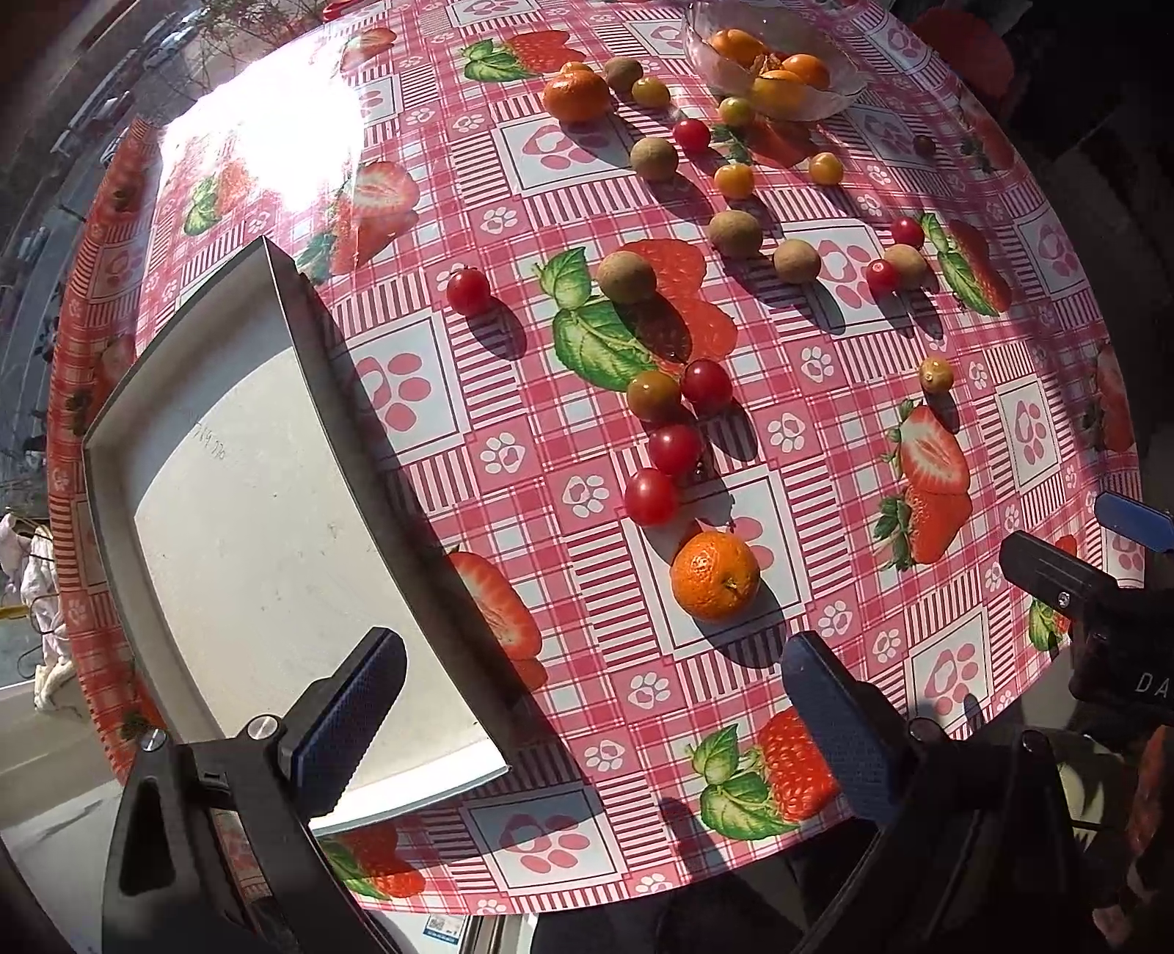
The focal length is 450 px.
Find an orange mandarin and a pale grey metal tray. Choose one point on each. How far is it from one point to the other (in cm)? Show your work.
Orange mandarin: at (714, 575), depth ~ 16.6 cm
Pale grey metal tray: at (243, 529), depth ~ 19.1 cm
Gap across the image ~ 23.4 cm
Depth gap = 19.1 - 16.6 = 2.5 cm
Distance = sqrt(gap across the image**2 + depth gap**2) = sqrt(23.4**2 + 2.5**2) = 23.5 cm
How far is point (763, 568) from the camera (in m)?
0.20
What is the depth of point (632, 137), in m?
0.20
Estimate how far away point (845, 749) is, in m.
0.07
